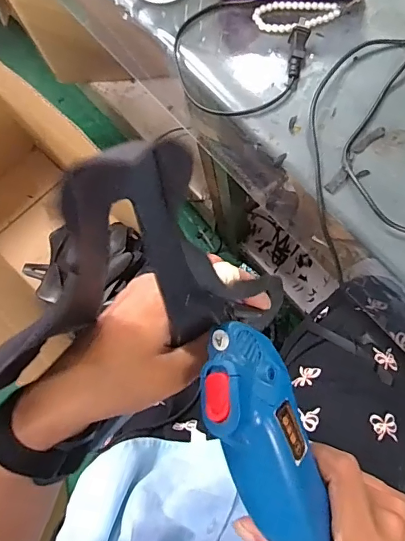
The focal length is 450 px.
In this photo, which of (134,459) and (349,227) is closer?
(349,227)

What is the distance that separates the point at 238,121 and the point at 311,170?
94 mm

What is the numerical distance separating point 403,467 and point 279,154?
360 millimetres

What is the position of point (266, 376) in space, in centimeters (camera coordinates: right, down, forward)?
(3.3, 5.3, 22.7)

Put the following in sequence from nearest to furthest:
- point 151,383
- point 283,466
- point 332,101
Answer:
point 283,466
point 151,383
point 332,101

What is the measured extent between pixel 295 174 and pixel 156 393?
0.273 m

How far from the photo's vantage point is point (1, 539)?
30.6 cm

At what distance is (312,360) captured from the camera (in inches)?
20.48

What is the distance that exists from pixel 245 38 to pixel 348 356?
37.4cm

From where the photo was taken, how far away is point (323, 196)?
0.425 m

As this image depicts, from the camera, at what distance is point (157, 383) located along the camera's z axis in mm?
250

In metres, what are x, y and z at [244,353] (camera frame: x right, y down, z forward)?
(0.022, 0.041, 0.227)

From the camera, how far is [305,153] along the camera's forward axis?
0.440m

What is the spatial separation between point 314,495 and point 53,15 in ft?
4.005

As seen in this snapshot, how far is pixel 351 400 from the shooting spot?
1.576 feet

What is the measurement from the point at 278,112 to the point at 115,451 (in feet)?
1.324

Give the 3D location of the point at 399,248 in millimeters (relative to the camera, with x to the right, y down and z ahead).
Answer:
(185, -20, 404)

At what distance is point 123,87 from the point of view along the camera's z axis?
1.268m

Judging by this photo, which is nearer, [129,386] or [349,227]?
[129,386]

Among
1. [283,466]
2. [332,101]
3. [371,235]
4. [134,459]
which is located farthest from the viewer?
[134,459]

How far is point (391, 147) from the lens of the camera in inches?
16.97

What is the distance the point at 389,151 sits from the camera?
0.430m

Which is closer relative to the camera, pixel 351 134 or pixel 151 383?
pixel 151 383
